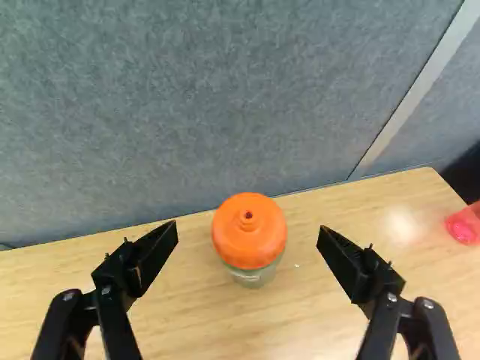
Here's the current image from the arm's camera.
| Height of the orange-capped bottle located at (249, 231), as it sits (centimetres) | 21.7 |
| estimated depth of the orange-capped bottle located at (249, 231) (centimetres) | 14.9 |
